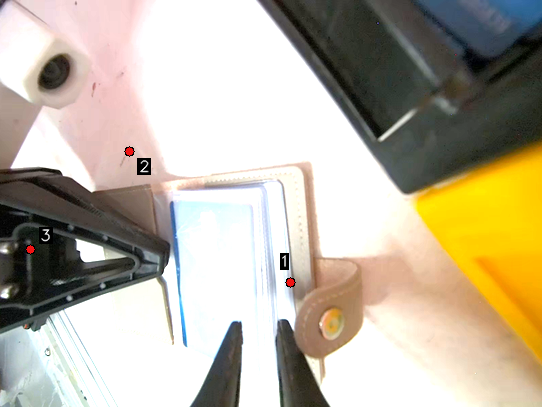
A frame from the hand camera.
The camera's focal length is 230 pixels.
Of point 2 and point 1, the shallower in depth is point 1.
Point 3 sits 11.5 centimeters from the camera.
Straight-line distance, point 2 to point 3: 7.3 centimeters.
